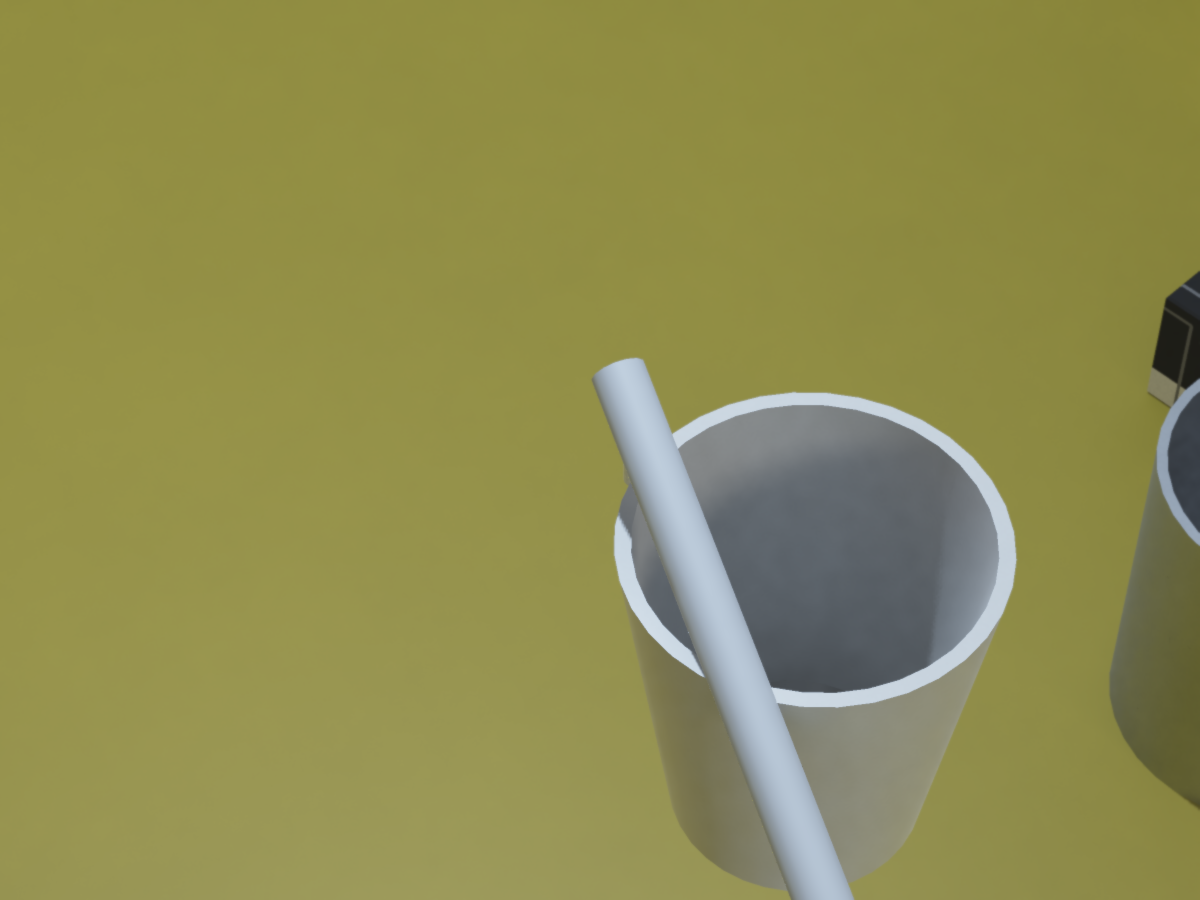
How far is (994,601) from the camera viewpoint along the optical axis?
0.523 m

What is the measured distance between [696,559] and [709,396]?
473 mm

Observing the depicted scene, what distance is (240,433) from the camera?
97.6 cm

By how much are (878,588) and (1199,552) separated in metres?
0.257

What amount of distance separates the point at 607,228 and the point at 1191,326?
20.8 centimetres

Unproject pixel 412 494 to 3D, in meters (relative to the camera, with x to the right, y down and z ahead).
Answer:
(-0.060, 0.014, 0.959)

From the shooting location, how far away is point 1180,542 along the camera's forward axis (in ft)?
2.679

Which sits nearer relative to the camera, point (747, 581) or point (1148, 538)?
point (747, 581)

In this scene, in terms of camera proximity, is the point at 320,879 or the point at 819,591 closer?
the point at 819,591

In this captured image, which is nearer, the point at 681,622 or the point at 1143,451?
the point at 681,622

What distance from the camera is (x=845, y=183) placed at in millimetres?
1050

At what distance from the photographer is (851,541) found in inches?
22.55

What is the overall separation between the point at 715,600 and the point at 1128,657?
0.391 m

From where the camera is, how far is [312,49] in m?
1.096

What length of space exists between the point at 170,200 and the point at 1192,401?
0.384 meters

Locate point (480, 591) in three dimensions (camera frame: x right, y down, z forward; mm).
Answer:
(-37, 44, 934)

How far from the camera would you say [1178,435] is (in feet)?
2.787

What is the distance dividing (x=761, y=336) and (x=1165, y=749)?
21.1cm

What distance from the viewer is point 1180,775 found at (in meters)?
0.877

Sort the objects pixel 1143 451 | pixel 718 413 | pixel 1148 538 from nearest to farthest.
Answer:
pixel 718 413
pixel 1148 538
pixel 1143 451

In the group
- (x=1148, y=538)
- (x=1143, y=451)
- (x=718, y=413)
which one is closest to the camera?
(x=718, y=413)

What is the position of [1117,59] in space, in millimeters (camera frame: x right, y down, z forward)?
(189, -143, 1090)

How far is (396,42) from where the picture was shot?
109.8 centimetres
